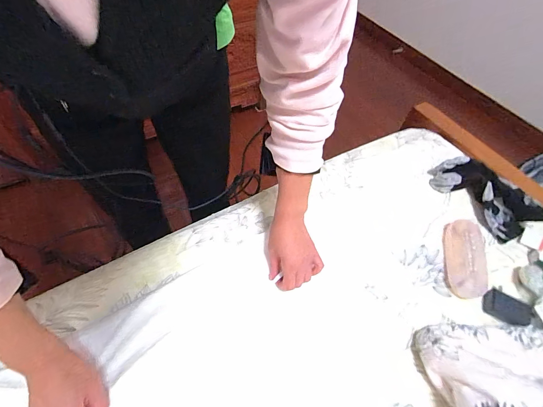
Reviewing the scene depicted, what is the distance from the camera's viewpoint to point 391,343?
0.485 metres

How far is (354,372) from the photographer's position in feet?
1.514

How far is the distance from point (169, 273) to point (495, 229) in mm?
662

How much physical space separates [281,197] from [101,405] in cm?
35.5

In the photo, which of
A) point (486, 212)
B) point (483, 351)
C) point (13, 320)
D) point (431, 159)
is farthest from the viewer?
point (431, 159)

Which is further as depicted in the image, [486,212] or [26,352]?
[486,212]

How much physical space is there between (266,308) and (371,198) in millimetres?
328

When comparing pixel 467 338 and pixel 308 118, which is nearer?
pixel 308 118

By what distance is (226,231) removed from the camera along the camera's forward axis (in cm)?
55.4

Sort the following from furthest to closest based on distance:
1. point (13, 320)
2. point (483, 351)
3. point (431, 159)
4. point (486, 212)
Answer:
point (431, 159), point (486, 212), point (483, 351), point (13, 320)

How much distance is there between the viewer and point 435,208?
64.3 cm

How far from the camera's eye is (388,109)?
95.2 centimetres

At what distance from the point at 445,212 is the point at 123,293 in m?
0.652

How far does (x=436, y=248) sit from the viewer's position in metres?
0.586

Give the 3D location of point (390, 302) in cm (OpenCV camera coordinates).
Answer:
(21.0, 17.4, 51.5)

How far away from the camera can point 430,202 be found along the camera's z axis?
656 mm

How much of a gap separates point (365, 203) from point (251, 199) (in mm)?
247

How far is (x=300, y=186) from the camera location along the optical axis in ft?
1.475

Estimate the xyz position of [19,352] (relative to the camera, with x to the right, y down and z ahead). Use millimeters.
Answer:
(-277, 163, 321)

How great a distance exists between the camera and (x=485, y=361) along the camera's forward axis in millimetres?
414

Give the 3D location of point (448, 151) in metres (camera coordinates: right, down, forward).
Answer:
(0.440, -0.131, 0.722)

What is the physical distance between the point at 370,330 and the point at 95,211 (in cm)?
58.6
